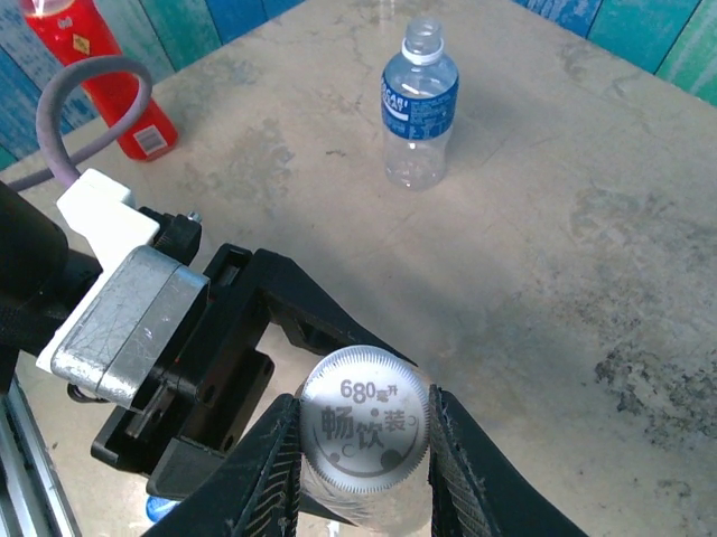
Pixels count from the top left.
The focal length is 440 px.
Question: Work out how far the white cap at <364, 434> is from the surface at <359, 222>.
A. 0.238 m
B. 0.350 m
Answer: B.

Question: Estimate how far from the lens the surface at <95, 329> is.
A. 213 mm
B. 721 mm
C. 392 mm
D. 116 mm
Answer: D.

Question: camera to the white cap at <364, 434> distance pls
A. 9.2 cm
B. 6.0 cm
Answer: A.

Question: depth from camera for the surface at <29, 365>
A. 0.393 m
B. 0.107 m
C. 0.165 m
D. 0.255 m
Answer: A.

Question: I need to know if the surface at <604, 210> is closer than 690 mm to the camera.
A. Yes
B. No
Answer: A.

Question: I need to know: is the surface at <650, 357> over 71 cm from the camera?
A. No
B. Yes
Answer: A.

